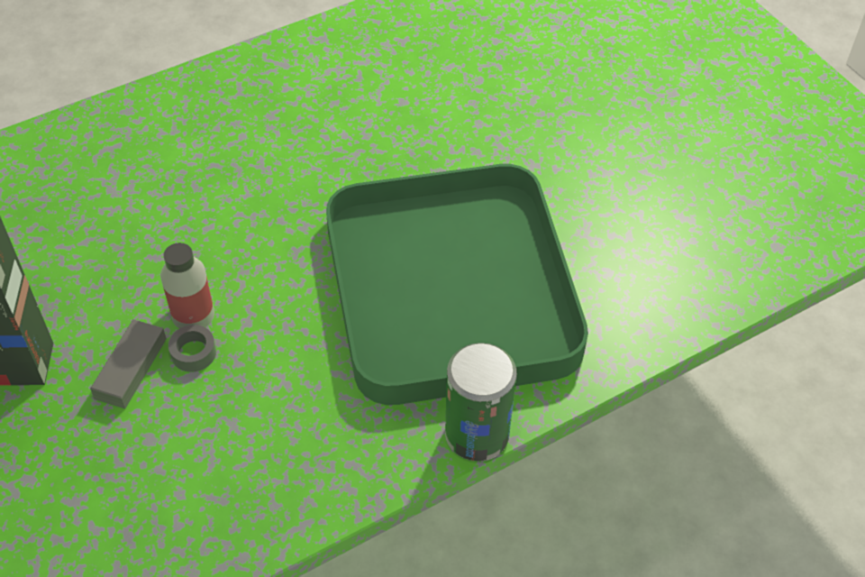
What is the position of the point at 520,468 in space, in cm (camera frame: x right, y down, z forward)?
(14.2, 29.1, 193.9)

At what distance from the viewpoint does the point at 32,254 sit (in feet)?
4.508

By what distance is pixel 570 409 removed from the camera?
1254 mm

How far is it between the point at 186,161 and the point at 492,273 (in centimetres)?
40.7

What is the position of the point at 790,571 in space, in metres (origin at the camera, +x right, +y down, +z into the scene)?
(0.548, 0.432, 1.834)

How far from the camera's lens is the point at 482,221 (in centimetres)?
140.7

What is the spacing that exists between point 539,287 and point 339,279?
0.740 feet

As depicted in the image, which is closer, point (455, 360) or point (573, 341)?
point (455, 360)

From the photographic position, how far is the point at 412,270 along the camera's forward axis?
136.2cm

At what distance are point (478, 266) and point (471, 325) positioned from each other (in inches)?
3.26

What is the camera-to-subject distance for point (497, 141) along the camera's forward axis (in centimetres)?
149.2

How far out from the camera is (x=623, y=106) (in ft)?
5.023

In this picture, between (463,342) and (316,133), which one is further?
(316,133)

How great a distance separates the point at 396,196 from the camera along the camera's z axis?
142.1 cm

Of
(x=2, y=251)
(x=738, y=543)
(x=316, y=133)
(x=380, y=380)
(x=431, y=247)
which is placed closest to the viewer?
(x=2, y=251)

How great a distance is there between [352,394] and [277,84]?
487mm

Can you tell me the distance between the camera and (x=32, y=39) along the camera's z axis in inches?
100.83
